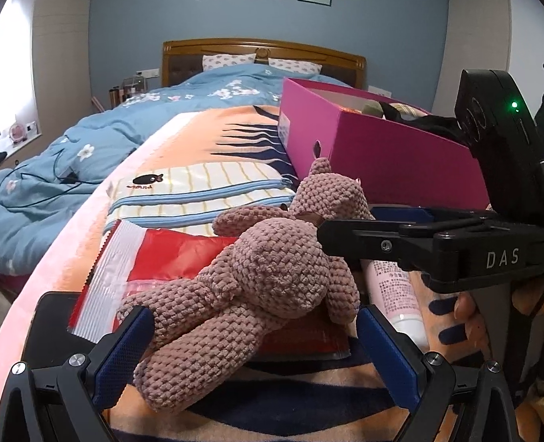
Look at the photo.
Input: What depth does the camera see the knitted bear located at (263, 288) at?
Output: 108 mm
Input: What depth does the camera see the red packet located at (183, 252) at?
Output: 156 mm
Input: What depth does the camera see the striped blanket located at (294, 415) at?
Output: 98 mm
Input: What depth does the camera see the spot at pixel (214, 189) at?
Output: 234 mm
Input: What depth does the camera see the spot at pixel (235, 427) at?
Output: 90 mm
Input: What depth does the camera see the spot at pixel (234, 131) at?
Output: 416 mm
